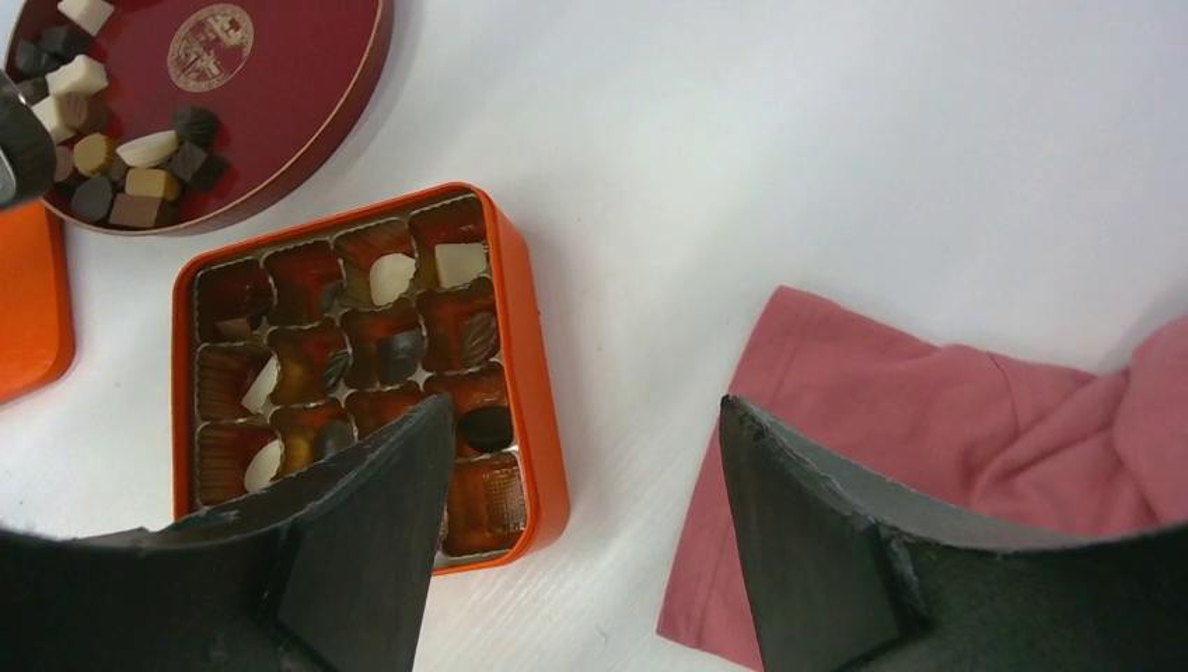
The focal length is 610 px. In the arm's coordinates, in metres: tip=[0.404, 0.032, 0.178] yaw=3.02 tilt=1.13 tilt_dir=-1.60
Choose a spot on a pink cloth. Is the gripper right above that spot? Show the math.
Pink cloth: at (1045, 444)
Going straight down, the gripper lands at: (647, 446)
Gap right in the image ≈ 0.171 m
Gap up in the image ≈ -0.002 m
Image right, in the arm's axes = (cos(yaw), sin(yaw)) = (cos(3.02), sin(3.02)) = (-0.993, 0.121)
Image up, in the arm's axes = (-sin(yaw), cos(yaw)) = (-0.121, -0.993)
Move = gap right * image right + gap up * image up = 0.171 * (-0.993, 0.121) + (-0.002) * (-0.121, -0.993) = (-0.170, 0.023) m
New position = tip + move = (0.404, 0.032) + (-0.170, 0.023) = (0.234, 0.055) m
Length of the move = sqrt((-0.170)^2 + 0.023^2) = 0.172 m
Lined up (within 0.02 m)? 0.172 >= 0.02, so no
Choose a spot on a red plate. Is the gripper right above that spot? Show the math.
Red plate: at (273, 62)
Going straight down, the gripper lands at: (647, 446)
Gap right in the image ≈ -0.252 m
Gap up in the image ≈ 0.261 m
Image right, in the arm's axes = (cos(yaw), sin(yaw)) = (cos(3.02), sin(3.02)) = (-0.993, 0.121)
Image up, in the arm's axes = (-sin(yaw), cos(yaw)) = (-0.121, -0.993)
Move = gap right * image right + gap up * image up = -0.252 * (-0.993, 0.121) + 0.261 * (-0.121, -0.993) = (0.219, -0.290) m
New position = tip + move = (0.404, 0.032) + (0.219, -0.290) = (0.623, -0.258) m
Length of the move = sqrt(0.219^2 + (-0.290)^2) = 0.363 m
Lined up (within 0.02 m)? 0.363 >= 0.02, so no
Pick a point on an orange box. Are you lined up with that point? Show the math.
Orange box: at (273, 294)
Going straight down, the gripper lands at: (647, 446)
Gap right in the image ≈ -0.199 m
Gap up in the image ≈ 0.080 m
Image right, in the arm's axes = (cos(yaw), sin(yaw)) = (cos(3.02), sin(3.02)) = (-0.993, 0.121)
Image up, in the arm's axes = (-sin(yaw), cos(yaw)) = (-0.121, -0.993)
Move = gap right * image right + gap up * image up = -0.199 * (-0.993, 0.121) + 0.080 * (-0.121, -0.993) = (0.188, -0.104) m
New position = tip + move = (0.404, 0.032) + (0.188, -0.104) = (0.592, -0.072) m
Length of the move = sqrt(0.188^2 + (-0.104)^2) = 0.215 m
Lined up (within 0.02 m)? 0.215 >= 0.02, so no
